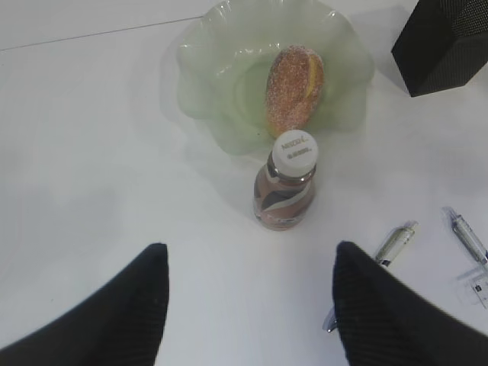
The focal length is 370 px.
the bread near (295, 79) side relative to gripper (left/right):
right
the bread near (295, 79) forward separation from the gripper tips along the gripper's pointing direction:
30.4 centimetres
